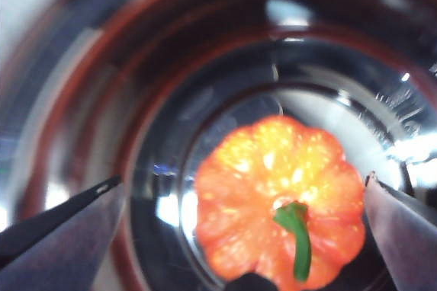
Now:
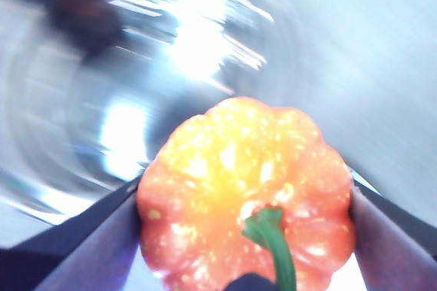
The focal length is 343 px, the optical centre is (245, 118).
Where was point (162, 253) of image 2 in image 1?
moved
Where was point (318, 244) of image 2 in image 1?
moved
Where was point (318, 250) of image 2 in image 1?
moved
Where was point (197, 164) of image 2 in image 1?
moved
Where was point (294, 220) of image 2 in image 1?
moved
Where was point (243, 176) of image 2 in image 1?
moved
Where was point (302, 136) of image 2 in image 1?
moved
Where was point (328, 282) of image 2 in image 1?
moved
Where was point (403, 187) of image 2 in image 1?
out of view
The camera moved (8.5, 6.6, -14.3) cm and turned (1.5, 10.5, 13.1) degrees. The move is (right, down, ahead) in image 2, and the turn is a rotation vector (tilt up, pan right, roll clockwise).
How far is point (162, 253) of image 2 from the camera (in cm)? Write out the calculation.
Match in image 1: it moved, so can't triangulate
Depth ≈ 10.1 cm
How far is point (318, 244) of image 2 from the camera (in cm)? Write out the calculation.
Match in image 1: it moved, so can't triangulate
Depth ≈ 10.4 cm
